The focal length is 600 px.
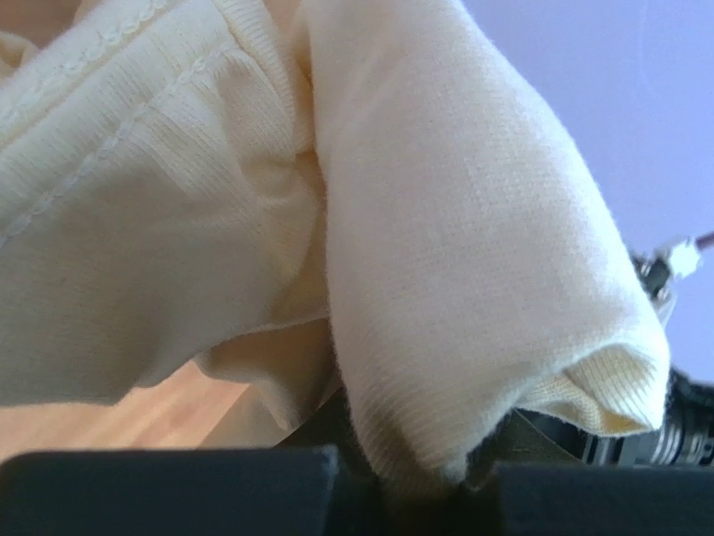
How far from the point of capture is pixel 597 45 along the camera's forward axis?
63.1 cm

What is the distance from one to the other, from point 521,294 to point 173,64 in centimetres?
8.3

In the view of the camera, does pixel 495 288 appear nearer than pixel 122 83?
Yes

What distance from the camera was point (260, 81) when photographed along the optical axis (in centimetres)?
13.0

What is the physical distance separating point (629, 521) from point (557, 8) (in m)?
0.707

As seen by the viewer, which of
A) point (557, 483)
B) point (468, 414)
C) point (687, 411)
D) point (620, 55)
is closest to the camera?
point (557, 483)

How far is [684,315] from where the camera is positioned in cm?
71.3

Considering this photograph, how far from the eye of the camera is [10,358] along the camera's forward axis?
0.125m

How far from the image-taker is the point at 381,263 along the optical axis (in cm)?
9.1

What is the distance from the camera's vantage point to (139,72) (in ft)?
0.382

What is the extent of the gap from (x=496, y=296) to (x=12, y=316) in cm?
9.3

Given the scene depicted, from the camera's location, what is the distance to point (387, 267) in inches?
3.55

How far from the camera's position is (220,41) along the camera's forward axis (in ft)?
0.412

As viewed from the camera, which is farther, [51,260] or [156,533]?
[51,260]

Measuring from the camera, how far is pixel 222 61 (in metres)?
0.126

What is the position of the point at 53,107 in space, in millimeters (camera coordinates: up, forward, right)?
(28, 109, -52)

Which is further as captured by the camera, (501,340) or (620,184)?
(620,184)

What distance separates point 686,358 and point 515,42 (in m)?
0.455

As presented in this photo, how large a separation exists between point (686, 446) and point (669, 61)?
0.456 metres

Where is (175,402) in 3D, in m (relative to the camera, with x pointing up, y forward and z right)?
(-0.083, 0.385, -0.111)

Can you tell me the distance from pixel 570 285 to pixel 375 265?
0.029m

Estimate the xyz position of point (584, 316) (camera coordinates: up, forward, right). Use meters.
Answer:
(-0.007, 0.079, 0.031)

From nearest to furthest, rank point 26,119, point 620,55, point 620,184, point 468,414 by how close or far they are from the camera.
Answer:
point 468,414
point 26,119
point 620,55
point 620,184
